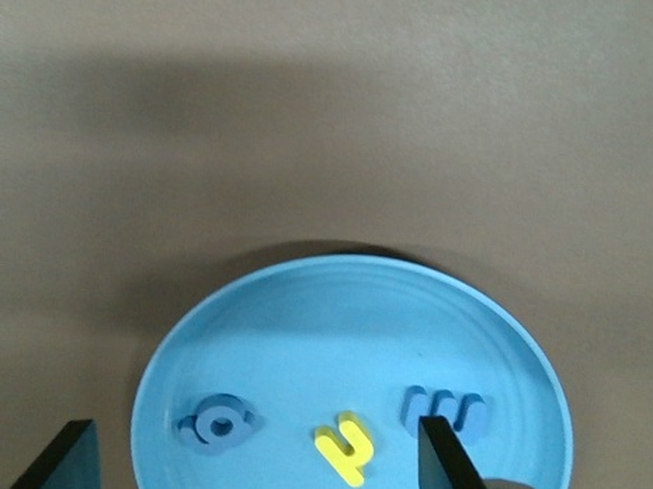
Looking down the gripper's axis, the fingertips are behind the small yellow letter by 0.087 m.
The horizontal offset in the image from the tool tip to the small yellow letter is 0.039 m to the right.
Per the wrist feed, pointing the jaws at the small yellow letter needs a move down.
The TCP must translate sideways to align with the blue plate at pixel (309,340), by 0.018 m to the right.
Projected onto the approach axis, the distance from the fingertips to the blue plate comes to 0.088 m.
